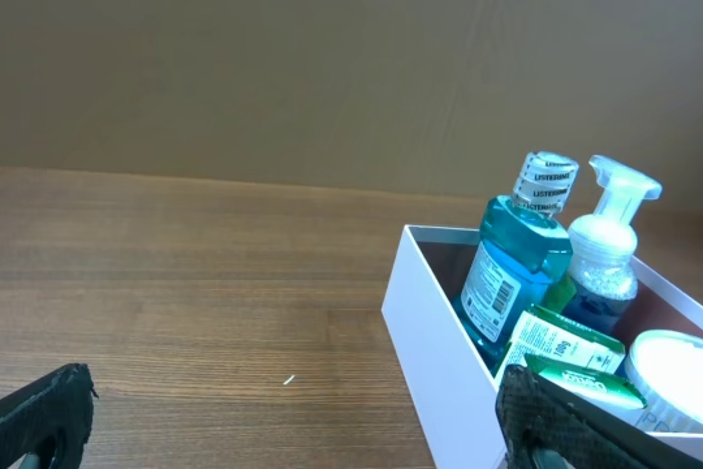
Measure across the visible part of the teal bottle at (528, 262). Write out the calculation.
Physical span: about 5.9 cm
Endpoints: (480, 245), (563, 275)
Span in pixels = sqrt((563 - 480)^2 + (275 - 245)^2) = 88 px
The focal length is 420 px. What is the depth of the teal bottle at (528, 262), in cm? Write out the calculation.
Depth = focal length * physical span / span in pixels = 420 * 5.9 / 88 = 28.2 cm
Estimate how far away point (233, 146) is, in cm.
59.0
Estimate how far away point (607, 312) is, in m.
0.291
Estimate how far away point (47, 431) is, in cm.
7.9
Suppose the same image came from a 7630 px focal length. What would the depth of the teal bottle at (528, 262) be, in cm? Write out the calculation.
Depth = focal length * physical span / span in pixels = 7630 * 5.9 / 88 = 511.6 cm
